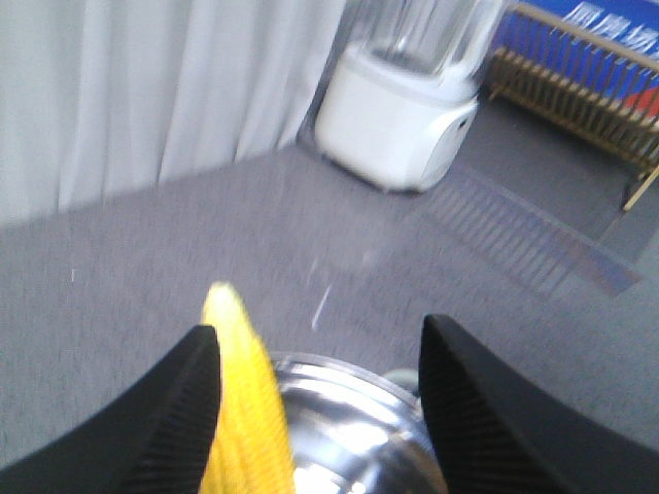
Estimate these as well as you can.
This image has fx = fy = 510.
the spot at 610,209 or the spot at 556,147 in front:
the spot at 610,209
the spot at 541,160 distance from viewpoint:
1.128 m
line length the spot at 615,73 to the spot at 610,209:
0.291 m
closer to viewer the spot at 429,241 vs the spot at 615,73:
the spot at 429,241
